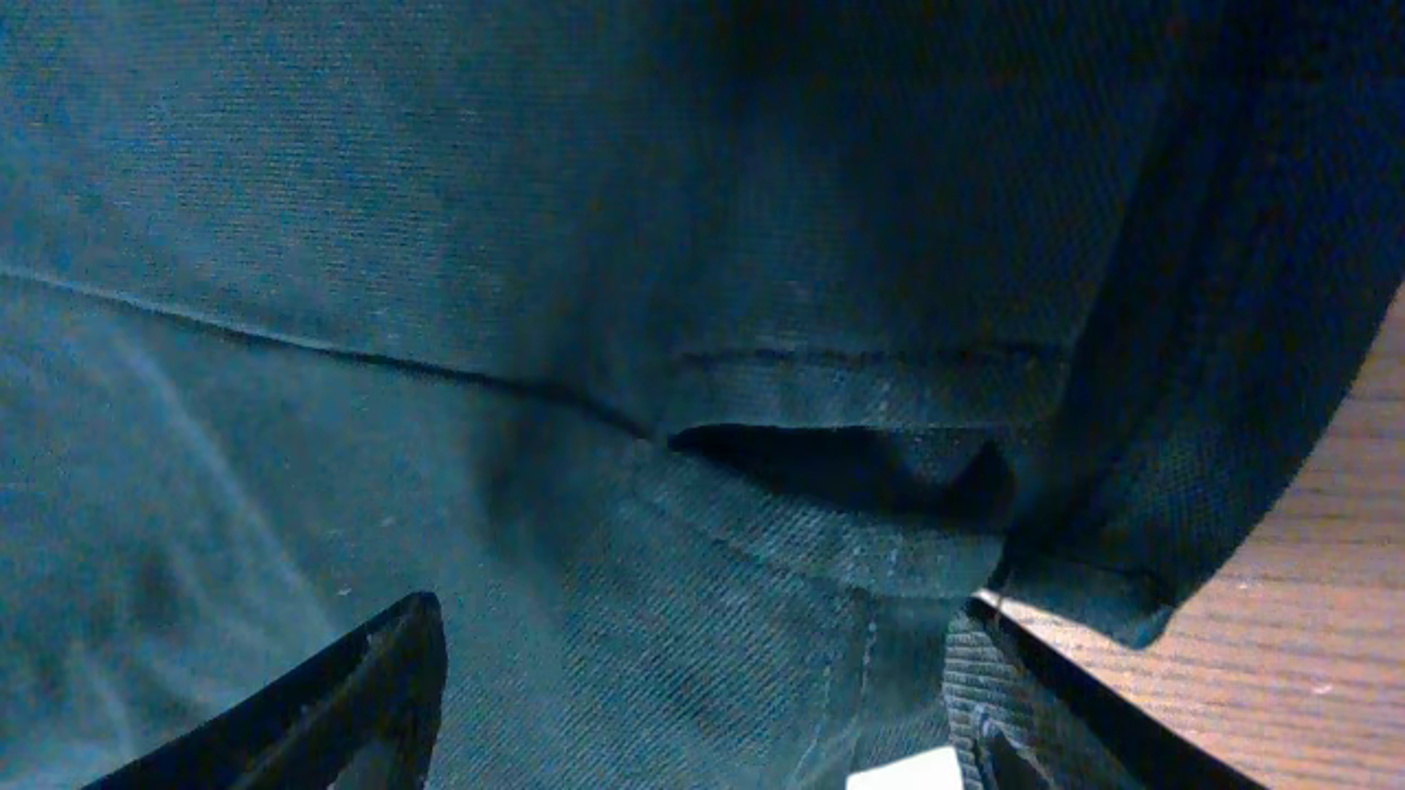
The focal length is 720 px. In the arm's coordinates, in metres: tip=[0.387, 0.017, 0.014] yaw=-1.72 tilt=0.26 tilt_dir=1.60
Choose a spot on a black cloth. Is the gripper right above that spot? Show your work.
Black cloth: at (574, 314)
Where the gripper would land: (726, 562)
Gap right in the picture ≈ -0.026 m
Gap up in the picture ≈ 0.034 m
Picture right, in the arm's axes = (cos(yaw), sin(yaw)) = (cos(-1.72), sin(-1.72)) = (-0.149, -0.989)
Picture up, in the arm's axes = (-sin(yaw), cos(yaw)) = (0.989, -0.149)
Move = gap right × picture right + gap up × picture up = -0.026 × (-0.149, -0.989) + 0.034 × (0.989, -0.149) = (0.038, 0.021) m
New position = tip + move = (0.387, 0.017) + (0.038, 0.021) = (0.425, 0.038) m
Distance to move = √(0.038² + 0.021²) = 0.043 m
Lined up (within 0.02 m)? 0.043 ≥ 0.02, so no
